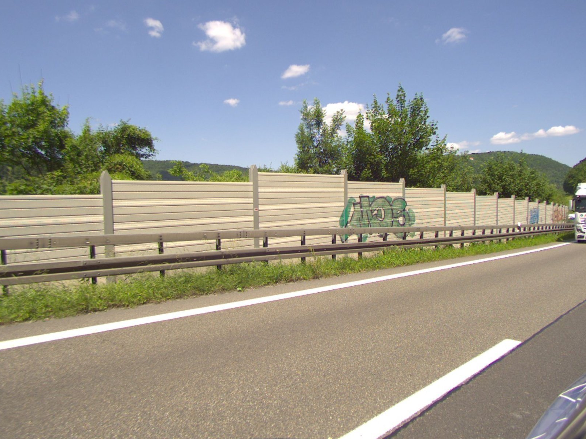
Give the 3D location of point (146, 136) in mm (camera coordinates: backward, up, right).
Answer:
(-14458, 3247, -5922)

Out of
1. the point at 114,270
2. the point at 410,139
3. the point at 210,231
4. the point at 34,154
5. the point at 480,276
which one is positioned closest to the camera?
the point at 114,270

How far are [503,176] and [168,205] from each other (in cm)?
3717

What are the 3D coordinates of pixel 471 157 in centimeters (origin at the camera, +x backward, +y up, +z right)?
(-2798, 456, 1343)

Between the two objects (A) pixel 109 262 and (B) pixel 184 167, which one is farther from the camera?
(B) pixel 184 167

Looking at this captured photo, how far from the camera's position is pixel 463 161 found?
2618 cm

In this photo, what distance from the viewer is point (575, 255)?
15262 millimetres

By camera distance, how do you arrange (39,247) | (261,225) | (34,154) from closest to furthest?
(39,247)
(261,225)
(34,154)

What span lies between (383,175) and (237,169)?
7553 millimetres

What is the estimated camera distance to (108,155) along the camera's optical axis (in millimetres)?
13817

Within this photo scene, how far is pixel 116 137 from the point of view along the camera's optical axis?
13.9 metres

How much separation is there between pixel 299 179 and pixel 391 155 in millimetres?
10188

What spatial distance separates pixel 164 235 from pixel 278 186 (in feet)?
14.8

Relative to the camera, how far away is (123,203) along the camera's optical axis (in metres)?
8.07

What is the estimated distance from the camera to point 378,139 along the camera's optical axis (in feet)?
61.4

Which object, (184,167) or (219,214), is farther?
(184,167)

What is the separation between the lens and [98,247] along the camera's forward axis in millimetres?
7762

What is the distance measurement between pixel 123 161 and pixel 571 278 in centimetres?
1426

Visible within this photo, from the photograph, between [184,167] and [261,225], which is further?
[184,167]

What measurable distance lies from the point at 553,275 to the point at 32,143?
16.5m

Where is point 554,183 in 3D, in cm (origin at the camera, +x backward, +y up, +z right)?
(-4221, 389, 2945)

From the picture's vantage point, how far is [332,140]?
16629mm

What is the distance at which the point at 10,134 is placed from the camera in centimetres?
1172
